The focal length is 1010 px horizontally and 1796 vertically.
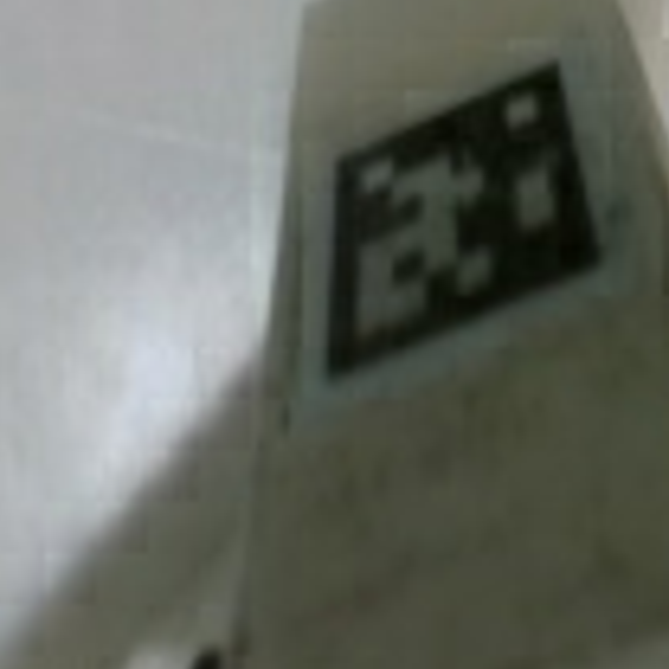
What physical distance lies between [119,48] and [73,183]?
1.3 centimetres

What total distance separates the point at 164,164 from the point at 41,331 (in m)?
0.02

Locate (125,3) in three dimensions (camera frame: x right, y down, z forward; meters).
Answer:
(-0.026, -0.024, 0.132)

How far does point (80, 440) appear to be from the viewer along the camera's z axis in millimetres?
151

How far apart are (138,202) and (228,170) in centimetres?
1.2

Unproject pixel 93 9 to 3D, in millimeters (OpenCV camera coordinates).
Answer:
(-30, -23, 133)

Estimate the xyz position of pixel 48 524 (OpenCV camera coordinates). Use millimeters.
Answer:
(-41, 15, 155)

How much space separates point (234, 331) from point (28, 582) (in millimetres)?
39

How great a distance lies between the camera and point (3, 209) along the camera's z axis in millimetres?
141

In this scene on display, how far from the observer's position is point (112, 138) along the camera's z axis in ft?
0.45

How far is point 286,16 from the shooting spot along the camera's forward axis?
131 millimetres

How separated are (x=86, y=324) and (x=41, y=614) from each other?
1.13 inches

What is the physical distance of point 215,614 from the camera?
15.2 centimetres

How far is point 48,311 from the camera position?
146 millimetres

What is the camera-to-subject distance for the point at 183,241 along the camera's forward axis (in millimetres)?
141

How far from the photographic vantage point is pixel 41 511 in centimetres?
15.4

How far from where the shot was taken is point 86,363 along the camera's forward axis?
5.80 inches
